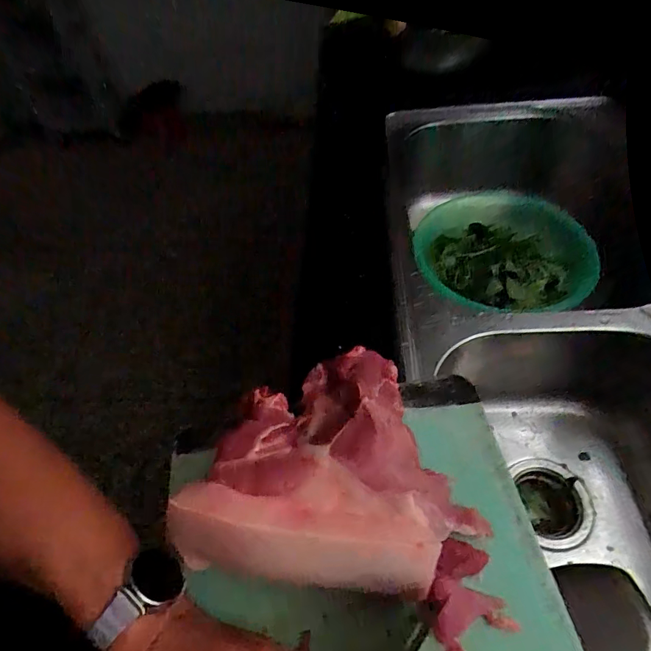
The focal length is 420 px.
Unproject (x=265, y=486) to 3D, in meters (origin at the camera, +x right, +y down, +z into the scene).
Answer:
(-0.041, 0.111, 0.287)

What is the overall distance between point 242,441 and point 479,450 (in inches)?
8.32

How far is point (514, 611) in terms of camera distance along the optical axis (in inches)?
11.88

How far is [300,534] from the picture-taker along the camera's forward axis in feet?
0.856

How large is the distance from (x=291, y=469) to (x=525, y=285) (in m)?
0.582

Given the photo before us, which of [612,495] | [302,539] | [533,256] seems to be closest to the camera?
[302,539]

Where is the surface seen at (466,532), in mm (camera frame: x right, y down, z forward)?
(108, 158, 320)

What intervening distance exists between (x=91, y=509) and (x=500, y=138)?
2.759ft

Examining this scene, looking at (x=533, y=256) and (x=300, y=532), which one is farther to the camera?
(x=533, y=256)

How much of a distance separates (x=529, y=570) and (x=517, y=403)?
33.0 cm

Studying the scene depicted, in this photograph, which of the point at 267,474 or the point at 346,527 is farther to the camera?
the point at 267,474

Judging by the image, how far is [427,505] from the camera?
290 mm

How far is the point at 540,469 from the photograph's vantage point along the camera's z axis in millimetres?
567

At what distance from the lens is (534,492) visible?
1.799 feet

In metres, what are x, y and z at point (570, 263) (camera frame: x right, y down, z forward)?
(0.409, -0.104, 0.698)

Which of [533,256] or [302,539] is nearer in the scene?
[302,539]

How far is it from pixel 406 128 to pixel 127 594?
29.25 inches

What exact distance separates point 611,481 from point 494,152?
597mm

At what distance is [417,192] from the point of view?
34.22 inches

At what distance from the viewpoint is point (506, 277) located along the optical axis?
73.5 cm

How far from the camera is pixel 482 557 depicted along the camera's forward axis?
0.318 metres

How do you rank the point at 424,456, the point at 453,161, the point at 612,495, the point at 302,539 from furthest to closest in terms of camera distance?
the point at 453,161
the point at 612,495
the point at 424,456
the point at 302,539

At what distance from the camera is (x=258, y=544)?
0.884 feet
